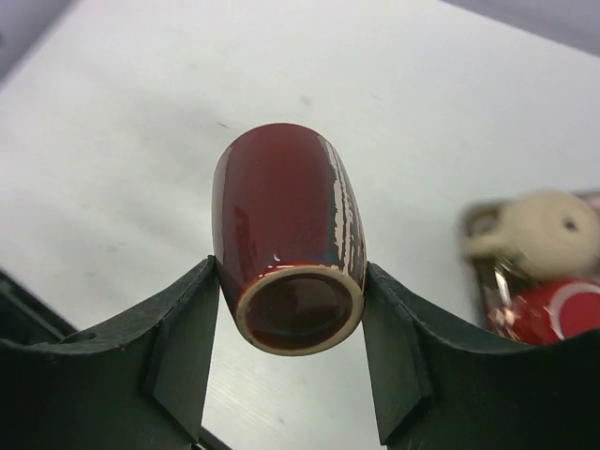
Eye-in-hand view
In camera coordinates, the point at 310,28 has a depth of 597 mm.
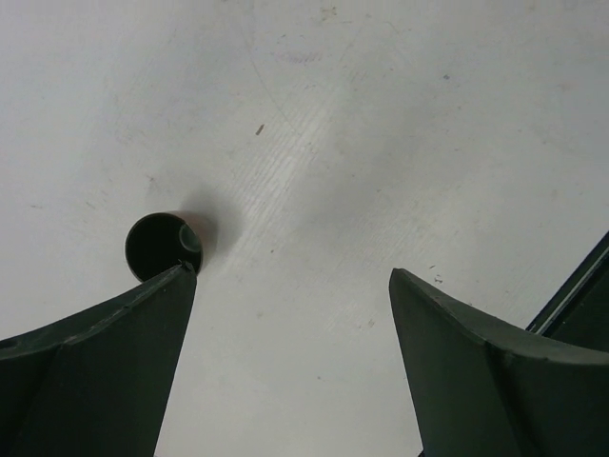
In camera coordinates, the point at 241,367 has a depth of 417 mm.
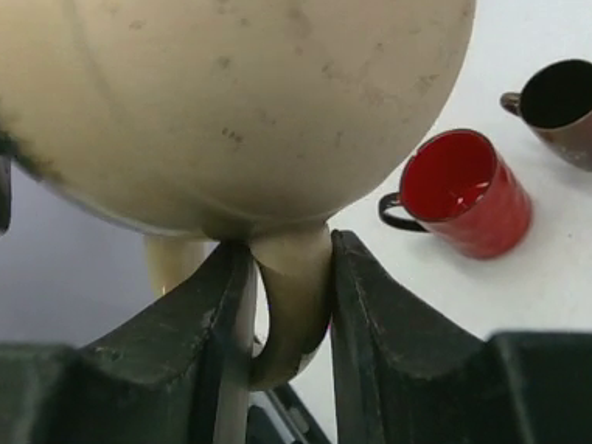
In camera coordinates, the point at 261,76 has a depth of 92 mm.
